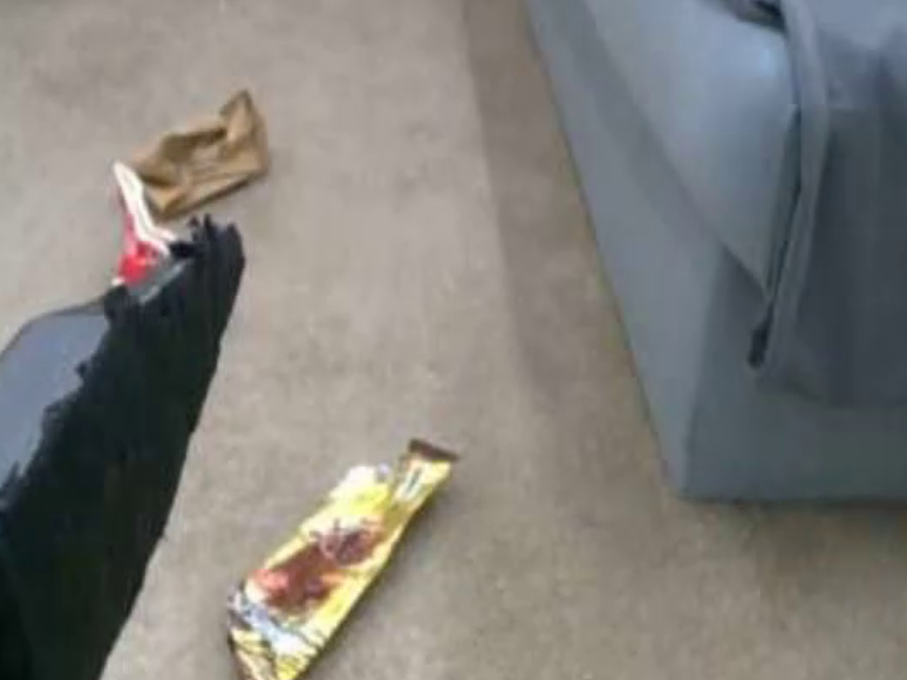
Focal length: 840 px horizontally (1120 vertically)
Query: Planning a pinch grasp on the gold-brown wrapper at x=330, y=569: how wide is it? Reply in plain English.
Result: Around 0.070 m, I'd say.
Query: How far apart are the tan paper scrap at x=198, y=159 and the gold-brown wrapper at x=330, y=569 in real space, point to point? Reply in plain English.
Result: Roughly 0.502 m.
